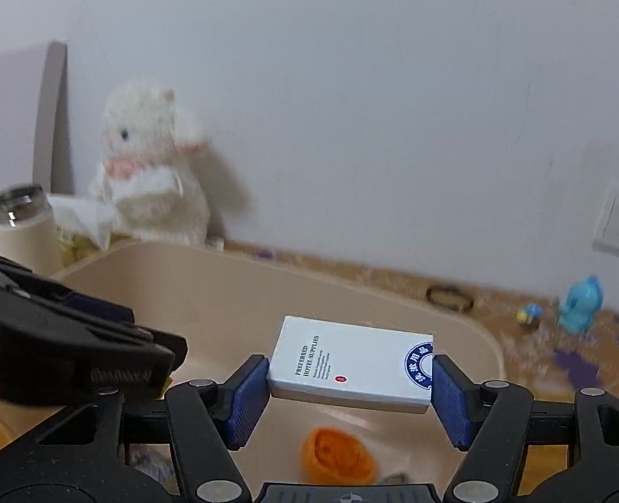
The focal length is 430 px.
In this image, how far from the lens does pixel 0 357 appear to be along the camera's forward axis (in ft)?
0.285

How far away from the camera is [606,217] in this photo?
1.511 feet

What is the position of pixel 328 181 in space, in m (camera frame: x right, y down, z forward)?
(0.023, -0.088, 0.542)

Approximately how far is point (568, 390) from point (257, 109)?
481mm

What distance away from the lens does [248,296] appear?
33.0cm

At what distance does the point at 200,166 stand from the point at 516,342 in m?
0.456

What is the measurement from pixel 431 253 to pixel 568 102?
26.1 centimetres

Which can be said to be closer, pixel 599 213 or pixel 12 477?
pixel 12 477

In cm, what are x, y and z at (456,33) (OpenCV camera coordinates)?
(15.9, -24.8, 42.7)

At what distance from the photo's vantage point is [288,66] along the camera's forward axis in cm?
49.1

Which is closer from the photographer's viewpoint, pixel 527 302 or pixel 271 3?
pixel 271 3

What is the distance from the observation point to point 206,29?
0.493 m

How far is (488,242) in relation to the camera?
1.709ft

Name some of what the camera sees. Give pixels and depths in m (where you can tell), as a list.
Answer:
- small white box (349, 371): 0.132 m
- beige plastic tub (212, 281): 0.337 m
- black ring (449, 298)
- blue figurine (580, 307): 0.436 m

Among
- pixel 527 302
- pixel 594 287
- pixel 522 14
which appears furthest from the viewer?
pixel 527 302

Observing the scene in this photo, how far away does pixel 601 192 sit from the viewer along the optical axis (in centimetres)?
45.3

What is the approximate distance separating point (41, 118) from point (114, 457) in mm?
648

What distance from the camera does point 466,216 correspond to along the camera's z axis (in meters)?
0.514
